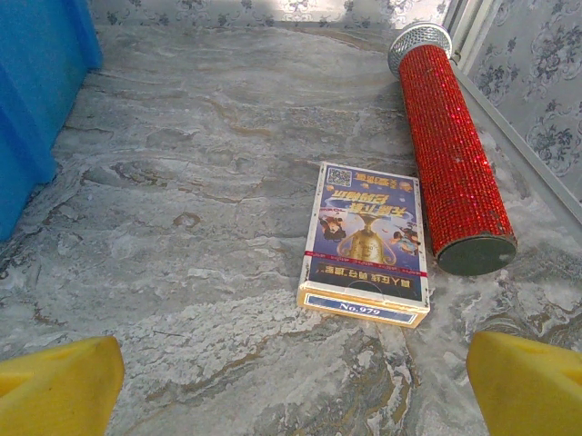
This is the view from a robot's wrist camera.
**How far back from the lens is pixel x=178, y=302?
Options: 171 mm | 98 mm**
171 mm

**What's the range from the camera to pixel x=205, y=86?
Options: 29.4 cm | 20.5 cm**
29.4 cm

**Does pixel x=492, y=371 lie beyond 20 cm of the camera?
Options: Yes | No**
No

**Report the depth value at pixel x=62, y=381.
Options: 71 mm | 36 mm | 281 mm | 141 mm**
71 mm

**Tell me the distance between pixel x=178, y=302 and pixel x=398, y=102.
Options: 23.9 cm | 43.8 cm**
23.9 cm

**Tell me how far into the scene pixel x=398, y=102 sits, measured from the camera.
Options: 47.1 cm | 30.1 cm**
30.1 cm

